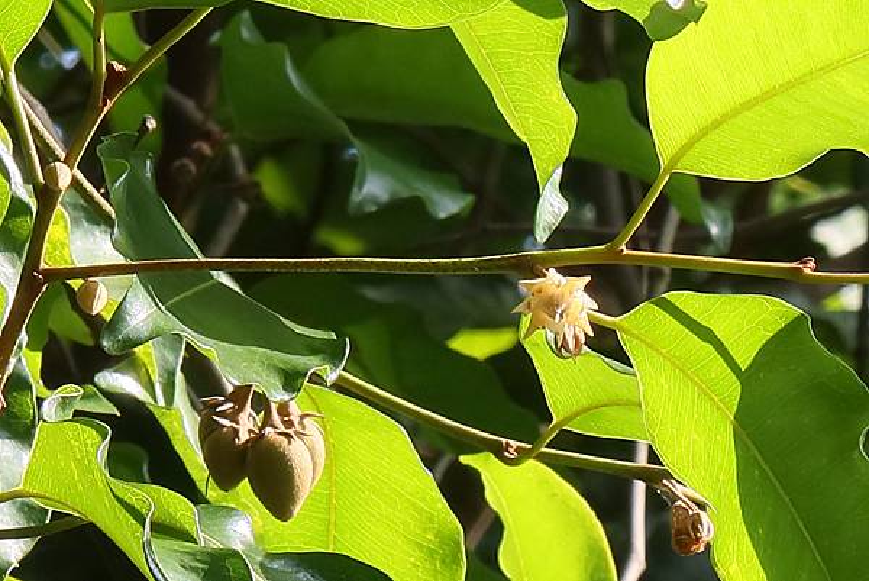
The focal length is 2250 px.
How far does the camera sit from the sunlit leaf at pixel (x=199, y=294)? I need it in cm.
39.5 centimeters
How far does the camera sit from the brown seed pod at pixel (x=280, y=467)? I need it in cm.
41.2 centimeters
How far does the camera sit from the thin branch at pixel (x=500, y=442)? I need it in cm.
44.8 centimeters
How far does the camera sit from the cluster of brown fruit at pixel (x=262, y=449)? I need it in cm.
41.4 centimeters
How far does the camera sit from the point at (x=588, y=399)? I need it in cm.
45.1 centimeters
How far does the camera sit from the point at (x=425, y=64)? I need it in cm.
56.0 centimeters
